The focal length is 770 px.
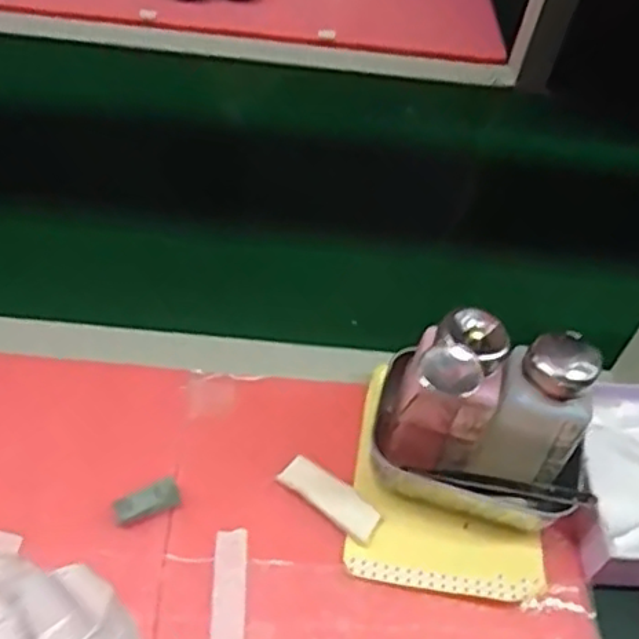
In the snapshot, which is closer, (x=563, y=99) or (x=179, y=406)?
(x=179, y=406)

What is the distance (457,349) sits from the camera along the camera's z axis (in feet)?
1.422

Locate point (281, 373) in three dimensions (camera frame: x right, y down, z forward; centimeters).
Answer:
(-2.9, 4.1, 57.9)

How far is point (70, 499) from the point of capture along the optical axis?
18.88 inches

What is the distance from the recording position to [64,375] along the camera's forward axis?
0.547 metres

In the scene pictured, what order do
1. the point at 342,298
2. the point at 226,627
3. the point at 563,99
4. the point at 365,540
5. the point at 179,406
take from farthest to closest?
the point at 342,298, the point at 563,99, the point at 179,406, the point at 365,540, the point at 226,627

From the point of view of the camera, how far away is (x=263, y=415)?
0.537 meters

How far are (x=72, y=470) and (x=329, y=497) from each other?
170 mm

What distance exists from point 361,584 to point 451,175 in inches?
26.77

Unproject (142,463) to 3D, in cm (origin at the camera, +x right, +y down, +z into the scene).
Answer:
(-11.8, 9.6, 50.5)

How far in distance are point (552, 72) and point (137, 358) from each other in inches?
23.04

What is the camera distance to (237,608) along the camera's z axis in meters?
0.447

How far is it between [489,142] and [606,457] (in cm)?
55.5

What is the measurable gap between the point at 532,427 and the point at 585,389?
0.039 meters

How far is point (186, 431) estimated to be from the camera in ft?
1.722

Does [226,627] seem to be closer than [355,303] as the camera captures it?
Yes

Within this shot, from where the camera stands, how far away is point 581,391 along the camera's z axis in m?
0.444

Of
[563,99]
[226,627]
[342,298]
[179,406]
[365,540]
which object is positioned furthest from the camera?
[342,298]

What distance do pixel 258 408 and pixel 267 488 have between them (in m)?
0.063

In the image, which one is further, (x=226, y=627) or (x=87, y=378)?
(x=87, y=378)

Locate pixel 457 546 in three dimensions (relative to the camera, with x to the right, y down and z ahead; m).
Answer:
(0.088, 0.145, 0.489)

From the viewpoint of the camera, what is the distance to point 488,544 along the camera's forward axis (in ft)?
1.617

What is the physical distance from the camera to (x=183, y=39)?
901 millimetres
